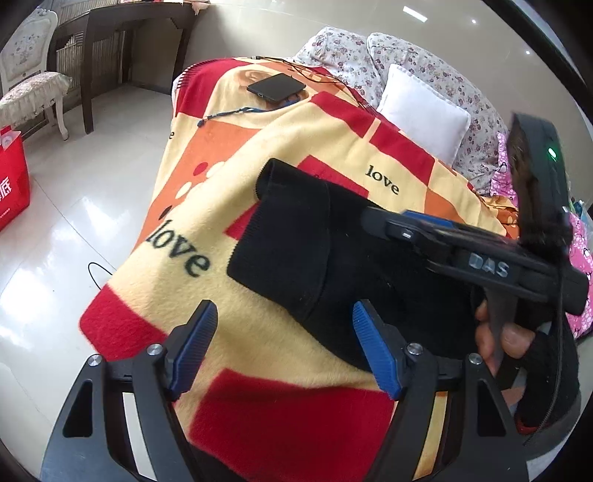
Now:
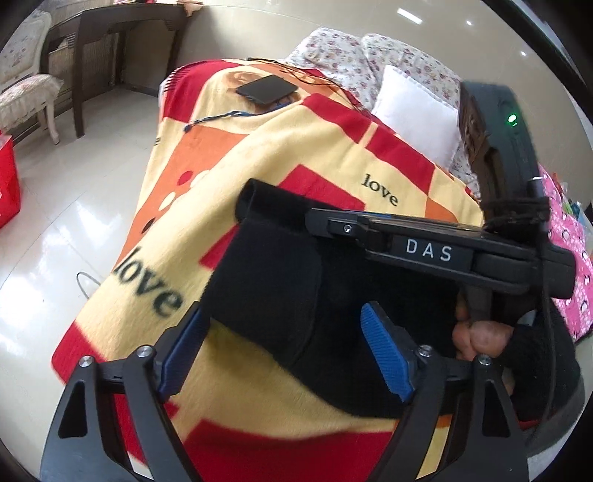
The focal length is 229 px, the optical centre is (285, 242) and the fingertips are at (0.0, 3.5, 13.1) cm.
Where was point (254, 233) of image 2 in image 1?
[273, 209]
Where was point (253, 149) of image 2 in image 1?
[267, 141]
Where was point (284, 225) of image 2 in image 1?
[299, 203]
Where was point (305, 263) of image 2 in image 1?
[318, 234]
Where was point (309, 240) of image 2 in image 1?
[322, 216]
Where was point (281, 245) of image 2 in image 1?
[297, 218]
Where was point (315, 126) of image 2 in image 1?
[323, 122]
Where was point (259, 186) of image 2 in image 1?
[278, 167]
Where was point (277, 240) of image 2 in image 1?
[293, 215]
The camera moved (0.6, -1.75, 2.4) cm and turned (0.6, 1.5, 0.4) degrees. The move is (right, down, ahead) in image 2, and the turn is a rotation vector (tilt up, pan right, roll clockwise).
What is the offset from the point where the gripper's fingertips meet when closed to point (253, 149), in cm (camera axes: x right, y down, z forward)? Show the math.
Same point in image 1: (267, 141)
Lens distortion: small
Without the rotation = (267, 141) rotated by (-0.6, -1.5, -0.4) degrees = (260, 144)
Disparity in x = 260 − 253 = 7 px, too small to triangulate
Estimated depth ≈ 21.6 cm
Right of the camera ≈ -3.2 cm
Down from the camera ≈ -9.3 cm
Offset = (right, down, depth) − fingertips = (-3.2, -9.3, 21.6) − (0.0, 3.5, 13.1) = (-3.2, -12.8, 8.5) cm
Between the fingers? no
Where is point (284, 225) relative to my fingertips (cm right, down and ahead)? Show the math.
Same point in image 1: (299, 203)
Lens distortion: small
Without the rotation = (299, 203) rotated by (-0.6, -1.5, -0.4) degrees = (293, 205)
Disparity in y = 205 − 225 = -20 px
Pixels from centre = 205 − 242 = -37 px
Depth = (focal length × move down − pixels from centre × move ahead) ÷ disparity = (229 × (-1.75) − (-37) × 2.4) ÷ (-20) = (-400.75 − (-88.8)) ÷ (-20) = -311.95 ÷ (-20) = 15.6 cm
Right of the camera = (x − centre x) × depth ÷ focal length = (284 − 285) × 15.6 ÷ 229 = -0.1 cm
Down from the camera = (y − centre y) × depth ÷ focal length = (225 − 242) × 15.6 ÷ 229 = -1.2 cm
Offset = (right, down, depth) − fingertips = (-0.1, -1.2, 15.6) − (0.0, 3.5, 13.1) = (-0.1, -4.7, 2.5) cm
Between the fingers? no
